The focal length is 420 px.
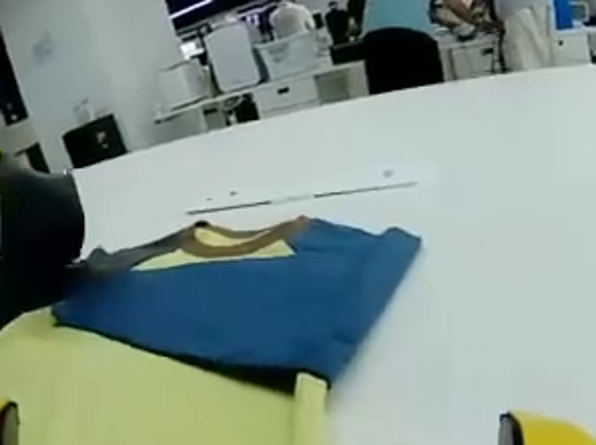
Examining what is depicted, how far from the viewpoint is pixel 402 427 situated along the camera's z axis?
16.8 cm

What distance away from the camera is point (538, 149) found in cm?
41.4

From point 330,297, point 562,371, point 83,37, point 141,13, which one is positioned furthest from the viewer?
point 141,13

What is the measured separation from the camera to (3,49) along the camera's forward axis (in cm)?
278.5

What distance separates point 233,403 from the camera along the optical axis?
0.21 metres

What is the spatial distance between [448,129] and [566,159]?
22.5 cm

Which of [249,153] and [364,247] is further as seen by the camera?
[249,153]

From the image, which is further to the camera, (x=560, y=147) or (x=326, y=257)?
(x=560, y=147)

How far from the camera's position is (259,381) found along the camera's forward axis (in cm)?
21.8

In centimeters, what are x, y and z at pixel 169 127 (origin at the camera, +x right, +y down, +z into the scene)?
(-89.9, -67.6, 284.0)

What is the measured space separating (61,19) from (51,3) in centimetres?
17.0

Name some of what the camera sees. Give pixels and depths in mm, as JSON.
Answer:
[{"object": "white table", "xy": [588, 203], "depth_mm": 286}, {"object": "dark sleeve", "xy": [33, 235], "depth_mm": 317}]

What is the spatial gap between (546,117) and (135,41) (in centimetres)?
297.8

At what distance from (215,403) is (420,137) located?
0.47 meters

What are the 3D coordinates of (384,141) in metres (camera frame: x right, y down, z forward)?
(0.127, -0.117, 0.599)

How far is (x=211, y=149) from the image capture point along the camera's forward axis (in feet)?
3.00

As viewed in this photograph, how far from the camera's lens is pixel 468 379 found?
0.18m

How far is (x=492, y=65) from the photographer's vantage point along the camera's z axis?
191.9 cm
